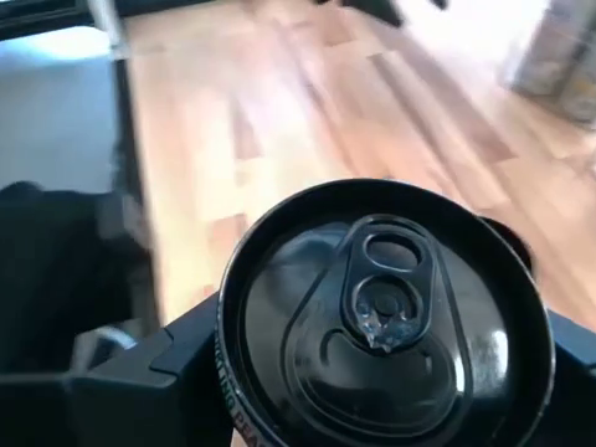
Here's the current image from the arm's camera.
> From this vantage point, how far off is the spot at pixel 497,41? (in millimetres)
555 millimetres
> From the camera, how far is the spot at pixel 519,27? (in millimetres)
569 millimetres
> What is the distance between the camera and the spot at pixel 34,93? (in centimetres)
55.1 centimetres
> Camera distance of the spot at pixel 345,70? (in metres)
0.538 metres
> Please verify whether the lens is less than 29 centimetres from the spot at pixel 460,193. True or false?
false
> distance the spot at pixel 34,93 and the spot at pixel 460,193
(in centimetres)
55.7 centimetres
